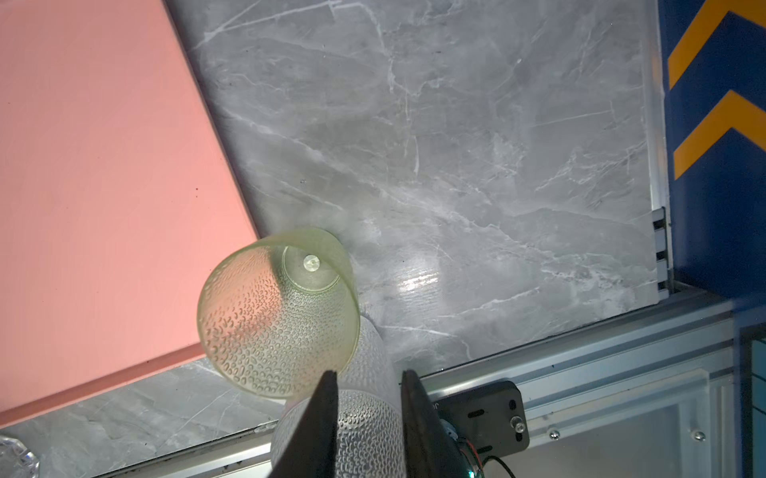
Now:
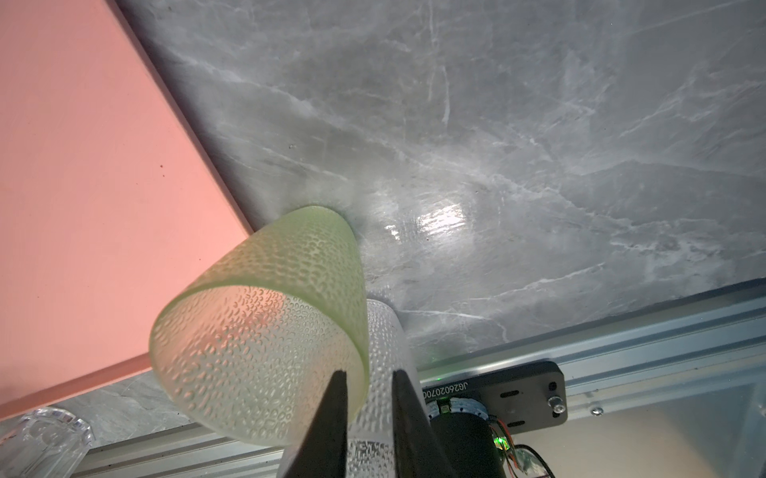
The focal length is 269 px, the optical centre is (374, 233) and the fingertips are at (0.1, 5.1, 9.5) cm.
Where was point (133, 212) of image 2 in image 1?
[163, 225]
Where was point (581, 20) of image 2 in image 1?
[500, 116]
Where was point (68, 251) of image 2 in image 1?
[92, 257]
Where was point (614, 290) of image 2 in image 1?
[550, 311]
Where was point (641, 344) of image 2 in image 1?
[581, 364]
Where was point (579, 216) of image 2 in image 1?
[515, 247]
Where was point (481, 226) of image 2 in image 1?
[444, 252]
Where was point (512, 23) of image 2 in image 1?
[458, 114]
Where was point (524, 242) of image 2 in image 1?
[478, 267]
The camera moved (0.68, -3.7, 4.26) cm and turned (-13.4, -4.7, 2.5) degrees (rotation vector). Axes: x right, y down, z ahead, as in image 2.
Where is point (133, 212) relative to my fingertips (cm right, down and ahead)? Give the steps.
In image 1: (163, 225)
Lens distortion: small
Without the rotation = (163, 225) rotated by (13.4, 4.7, -2.5) degrees = (190, 171)
Parallax in x = 190 - 133 = 57 px
Pixels from centre = 190 - 374 = -184 px
Depth = (focal length * move right - pixels from centre * move ahead) / parallax = (269 * 0.68 - (-184) * 4.26) / 57 = (182.92 - (-783.84)) / 57 = 966.76 / 57 = 17.0 cm
Right of the camera = (x - centre x) * depth / focal length = (133 - 374) * 17.0 / 269 = -15.2 cm
Down from the camera = (y - centre y) * depth / focal length = (212 - 233) * 17.0 / 269 = -1.3 cm
From the fingertips = (right, down, depth) - fingertips = (-15.2, -1.3, 17.0) - (0.1, 5.1, 9.5) = (-15.3, -6.4, 7.5) cm
Would closing now pinch that exact spot? no
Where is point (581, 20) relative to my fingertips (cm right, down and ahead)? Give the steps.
In image 1: (500, 116)
Lens distortion: small
Without the rotation = (500, 116) rotated by (13.4, 4.7, -2.5) degrees = (543, 15)
Parallax in x = 543 - 581 = -38 px
Pixels from centre = 543 - 374 = 169 px
Depth = (focal length * move right - pixels from centre * move ahead) / parallax = (269 * 0.68 - 169 * 4.26) / (-38) = (182.92 - 719.94) / (-38) = -537.02 / (-38) = 14.1 cm
Right of the camera ~ 10.9 cm
Down from the camera ~ -10.5 cm
From the fingertips = (right, down, depth) - fingertips = (10.9, -10.5, 14.1) - (0.1, 5.1, 9.5) = (10.8, -15.6, 4.6) cm
Would closing now pinch that exact spot? no
